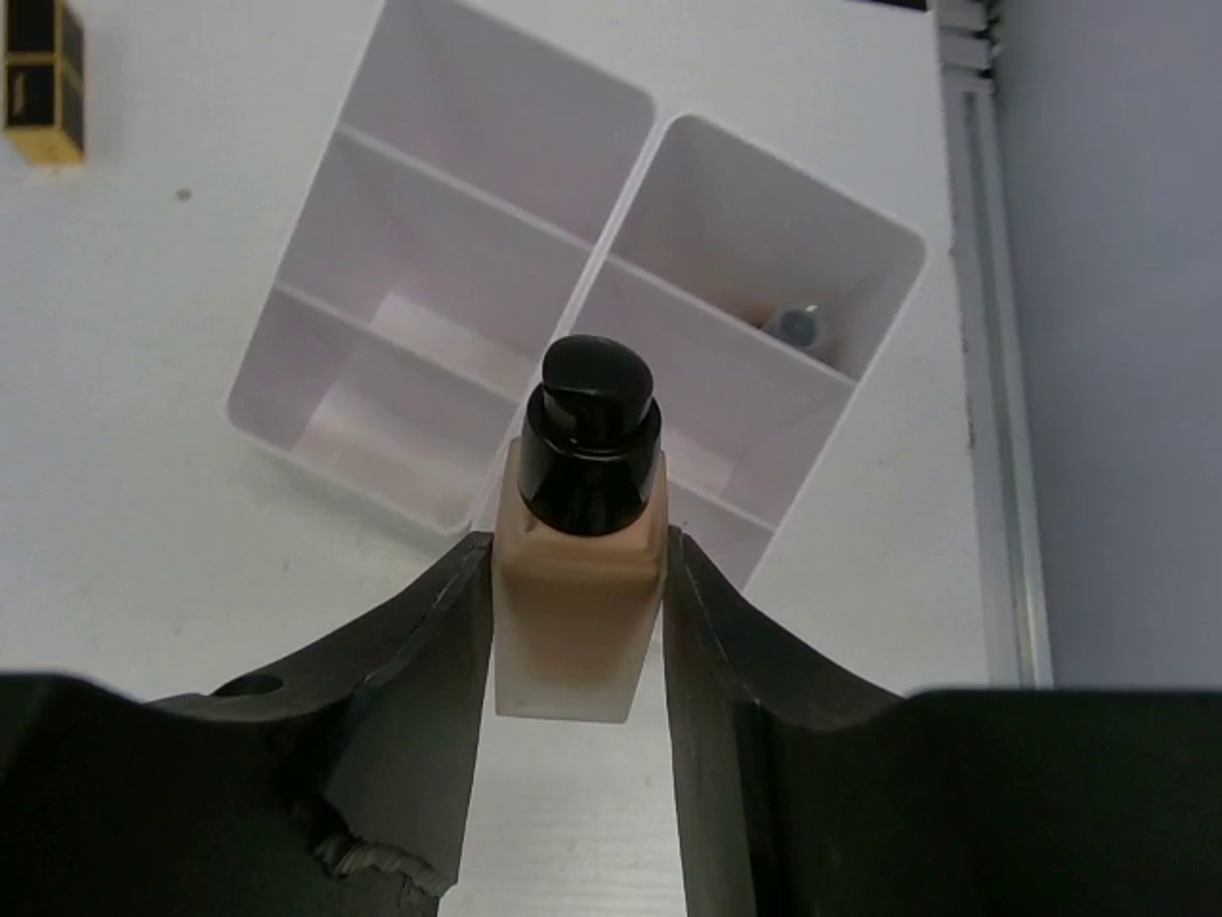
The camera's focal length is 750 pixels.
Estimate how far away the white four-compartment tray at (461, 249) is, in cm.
25.1
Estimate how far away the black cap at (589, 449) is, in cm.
12.6
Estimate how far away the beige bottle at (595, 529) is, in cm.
13.5
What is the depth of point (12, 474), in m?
0.304
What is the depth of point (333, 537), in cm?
31.7
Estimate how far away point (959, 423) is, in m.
0.378
